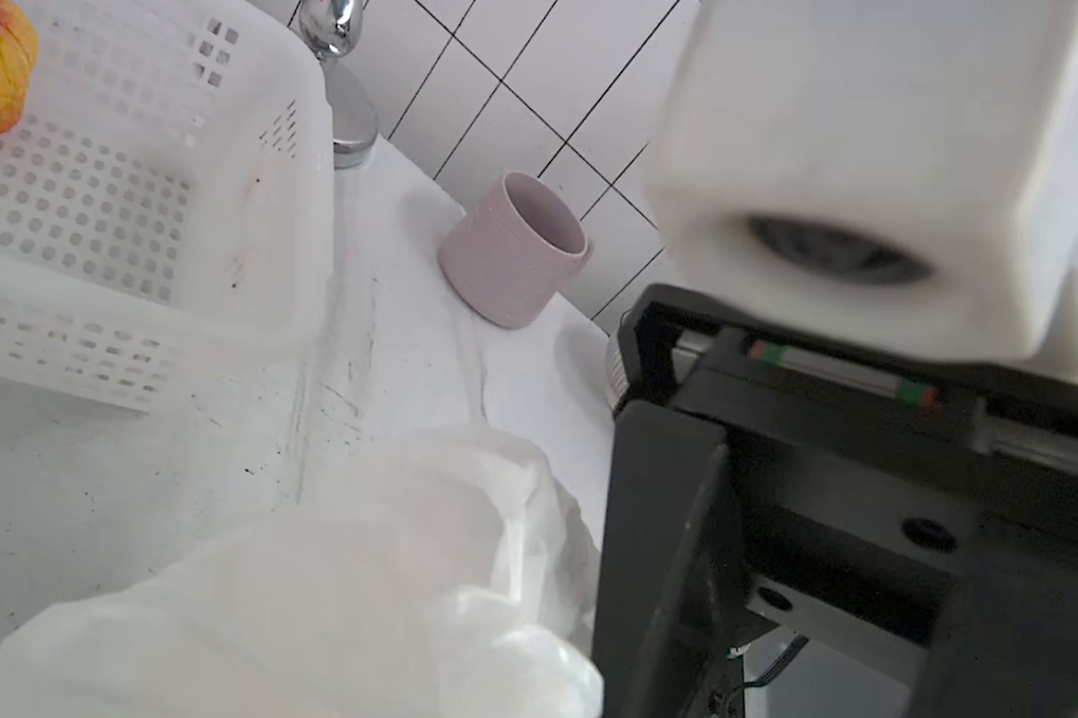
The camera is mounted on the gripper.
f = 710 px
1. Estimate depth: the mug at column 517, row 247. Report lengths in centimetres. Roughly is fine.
56 centimetres
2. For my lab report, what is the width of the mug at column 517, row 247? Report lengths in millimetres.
119 millimetres
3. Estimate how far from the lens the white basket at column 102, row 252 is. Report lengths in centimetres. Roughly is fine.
40 centimetres
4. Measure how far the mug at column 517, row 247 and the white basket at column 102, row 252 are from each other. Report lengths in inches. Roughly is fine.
11 inches
